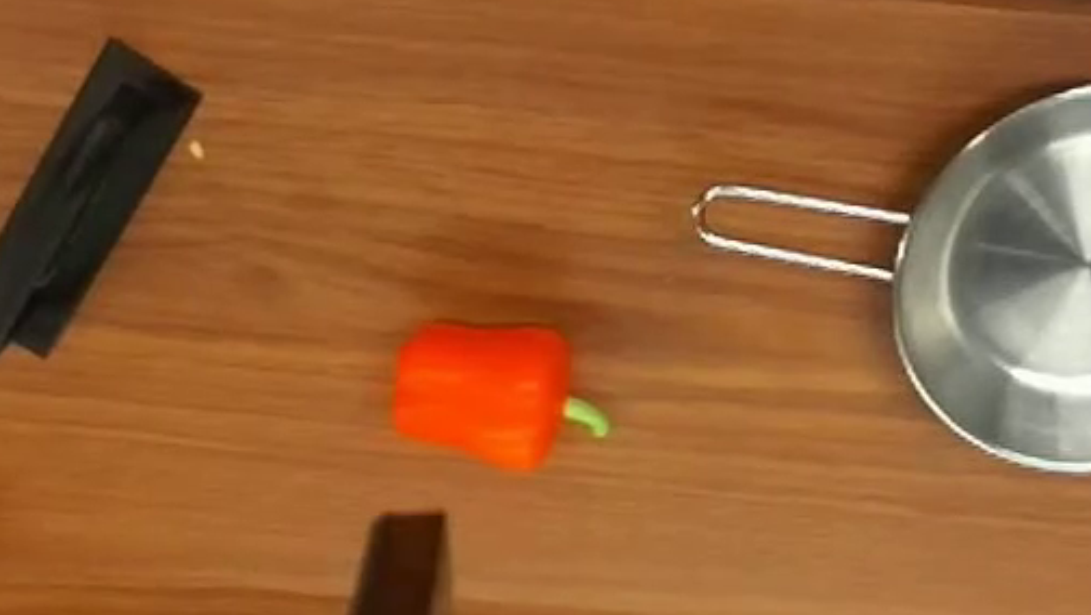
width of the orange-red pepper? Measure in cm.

6.3

